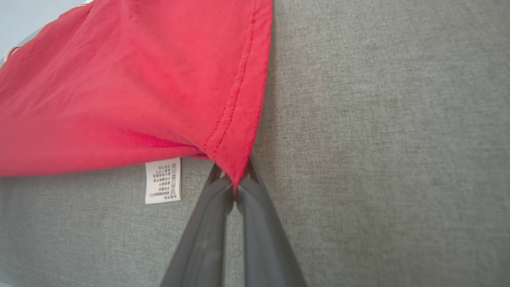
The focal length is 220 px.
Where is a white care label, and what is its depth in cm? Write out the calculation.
Pixel: (163, 181)
Edges: (162, 160), (163, 202)
Apparent span = sqrt((163 - 162)^2 + (202 - 160)^2) = 42 px
Actual span: about 2.7 cm
Distance = focal length * actual span / apparent span = 220 * 2.7 / 42 = 14.1 cm
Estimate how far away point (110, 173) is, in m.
0.161
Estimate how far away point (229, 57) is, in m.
0.150
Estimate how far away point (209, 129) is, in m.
0.125
